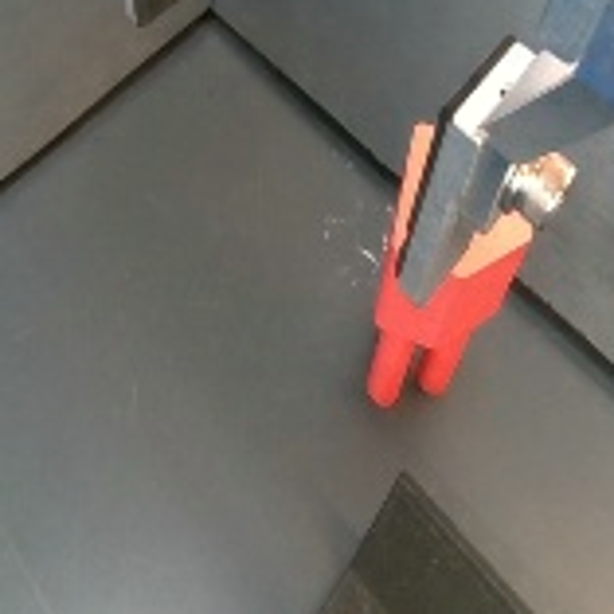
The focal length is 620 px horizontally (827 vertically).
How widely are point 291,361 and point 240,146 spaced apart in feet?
0.375

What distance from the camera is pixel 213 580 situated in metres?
0.272

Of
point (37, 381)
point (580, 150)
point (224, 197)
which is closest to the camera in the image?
point (37, 381)

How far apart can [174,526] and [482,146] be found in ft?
0.700

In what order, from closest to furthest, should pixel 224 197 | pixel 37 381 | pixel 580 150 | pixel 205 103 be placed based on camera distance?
1. pixel 37 381
2. pixel 580 150
3. pixel 224 197
4. pixel 205 103

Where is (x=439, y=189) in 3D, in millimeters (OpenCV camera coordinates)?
(26, -18, 123)

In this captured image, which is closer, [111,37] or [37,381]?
[37,381]

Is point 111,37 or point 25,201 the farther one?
point 111,37

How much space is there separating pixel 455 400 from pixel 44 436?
202mm

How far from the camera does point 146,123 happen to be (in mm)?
374

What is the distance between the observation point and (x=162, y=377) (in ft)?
1.009

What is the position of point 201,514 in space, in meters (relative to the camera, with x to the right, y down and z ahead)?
(-0.049, 0.071, 0.283)

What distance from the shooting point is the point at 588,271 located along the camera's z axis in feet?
1.064

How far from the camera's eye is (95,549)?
27.2cm

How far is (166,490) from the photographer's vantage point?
11.22 inches

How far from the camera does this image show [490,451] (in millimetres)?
310

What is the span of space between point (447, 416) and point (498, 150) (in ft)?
0.700

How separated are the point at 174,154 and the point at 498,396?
209 mm

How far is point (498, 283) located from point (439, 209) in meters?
0.130

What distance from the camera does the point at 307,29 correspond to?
15.11 inches

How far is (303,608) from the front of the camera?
0.272m

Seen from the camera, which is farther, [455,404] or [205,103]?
[205,103]

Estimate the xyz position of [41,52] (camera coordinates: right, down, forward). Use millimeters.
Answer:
(-159, -114, 343)
